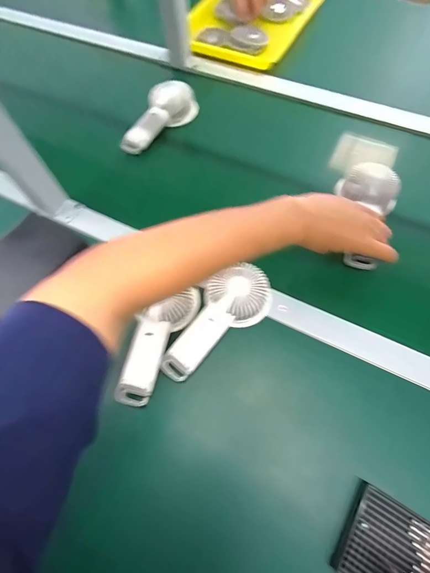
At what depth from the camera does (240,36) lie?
674mm

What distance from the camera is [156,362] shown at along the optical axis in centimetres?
38.9

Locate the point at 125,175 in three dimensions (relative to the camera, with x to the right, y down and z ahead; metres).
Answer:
(-0.168, -0.210, 0.583)

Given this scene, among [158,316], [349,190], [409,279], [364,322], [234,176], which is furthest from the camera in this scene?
[364,322]

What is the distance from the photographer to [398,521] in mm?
321

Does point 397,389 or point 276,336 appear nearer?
point 397,389

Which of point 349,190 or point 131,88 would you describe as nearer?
point 349,190

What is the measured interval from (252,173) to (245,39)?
0.285m

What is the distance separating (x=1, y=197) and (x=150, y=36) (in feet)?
3.091

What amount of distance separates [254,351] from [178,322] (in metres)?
0.678

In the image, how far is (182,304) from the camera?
1.358 feet

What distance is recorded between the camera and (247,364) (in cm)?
104.5

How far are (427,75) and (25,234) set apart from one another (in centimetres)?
176.2

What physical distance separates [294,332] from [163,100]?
2.526 feet

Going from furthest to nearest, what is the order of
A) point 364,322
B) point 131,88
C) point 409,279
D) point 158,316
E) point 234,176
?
point 364,322, point 409,279, point 131,88, point 234,176, point 158,316

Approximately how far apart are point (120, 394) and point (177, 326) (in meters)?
0.111

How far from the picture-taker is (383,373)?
82.4 cm

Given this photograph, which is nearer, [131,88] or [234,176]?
[234,176]

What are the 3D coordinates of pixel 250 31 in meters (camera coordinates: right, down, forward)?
(0.076, -0.551, 0.666)

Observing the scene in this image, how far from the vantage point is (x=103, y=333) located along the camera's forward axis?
242 mm

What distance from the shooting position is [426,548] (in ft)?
1.016

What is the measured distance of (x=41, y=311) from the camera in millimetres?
216

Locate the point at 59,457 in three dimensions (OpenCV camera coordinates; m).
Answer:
(-0.106, 0.117, 0.211)
